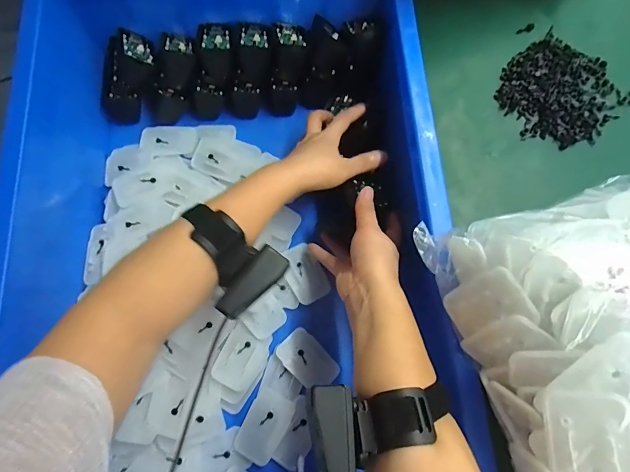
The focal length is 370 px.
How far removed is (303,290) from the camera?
0.443 meters

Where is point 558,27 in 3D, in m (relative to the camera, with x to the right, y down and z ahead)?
(0.246, -0.211, 0.378)

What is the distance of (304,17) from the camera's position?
0.457 metres

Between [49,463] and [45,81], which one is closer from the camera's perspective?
[49,463]

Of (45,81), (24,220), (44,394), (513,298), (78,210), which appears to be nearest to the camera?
(44,394)

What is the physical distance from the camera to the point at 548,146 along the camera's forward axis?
13.84 inches

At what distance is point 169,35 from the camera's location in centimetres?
45.2

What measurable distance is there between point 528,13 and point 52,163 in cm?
51.0

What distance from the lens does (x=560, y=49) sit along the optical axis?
1.195 ft

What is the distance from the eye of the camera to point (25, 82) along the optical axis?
0.346 meters

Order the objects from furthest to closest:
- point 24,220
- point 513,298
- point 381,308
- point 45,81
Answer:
point 45,81, point 24,220, point 381,308, point 513,298

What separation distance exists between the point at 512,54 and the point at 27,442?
19.09 inches

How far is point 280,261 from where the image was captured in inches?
13.20

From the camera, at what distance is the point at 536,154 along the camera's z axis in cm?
35.1

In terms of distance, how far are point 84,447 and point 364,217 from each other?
271 mm

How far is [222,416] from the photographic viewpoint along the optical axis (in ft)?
1.305

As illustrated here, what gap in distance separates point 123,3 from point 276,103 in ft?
0.653

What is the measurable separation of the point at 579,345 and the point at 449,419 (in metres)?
0.099

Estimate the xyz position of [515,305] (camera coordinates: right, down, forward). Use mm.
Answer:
(132, 46, 246)

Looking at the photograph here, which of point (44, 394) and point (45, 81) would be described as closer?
point (44, 394)

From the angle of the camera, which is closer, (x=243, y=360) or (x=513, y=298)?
(x=513, y=298)

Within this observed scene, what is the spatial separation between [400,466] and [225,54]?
1.430 feet

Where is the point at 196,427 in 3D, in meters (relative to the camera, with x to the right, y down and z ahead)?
(-0.122, 0.198, 0.387)
